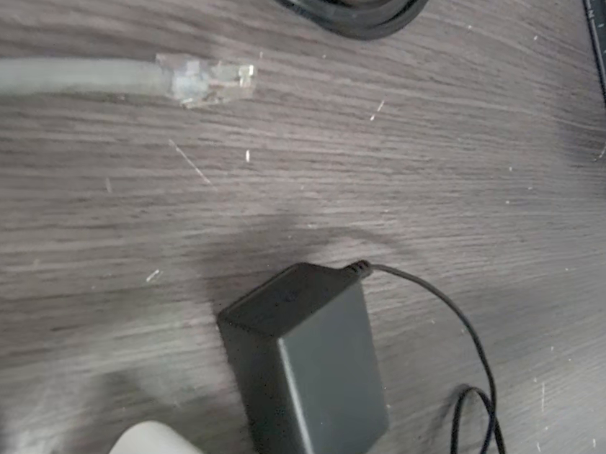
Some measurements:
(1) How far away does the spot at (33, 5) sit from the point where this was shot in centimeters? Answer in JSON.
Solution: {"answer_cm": 9.5}
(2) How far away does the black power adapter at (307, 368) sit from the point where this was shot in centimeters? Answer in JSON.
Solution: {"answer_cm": 12.6}
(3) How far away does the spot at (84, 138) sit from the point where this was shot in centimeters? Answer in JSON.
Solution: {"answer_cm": 10.5}
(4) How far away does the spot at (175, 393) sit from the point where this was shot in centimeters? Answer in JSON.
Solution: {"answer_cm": 12.7}
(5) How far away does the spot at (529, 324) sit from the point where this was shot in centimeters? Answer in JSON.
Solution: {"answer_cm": 27.7}
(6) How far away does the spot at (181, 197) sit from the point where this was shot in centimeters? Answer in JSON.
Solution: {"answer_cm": 12.5}
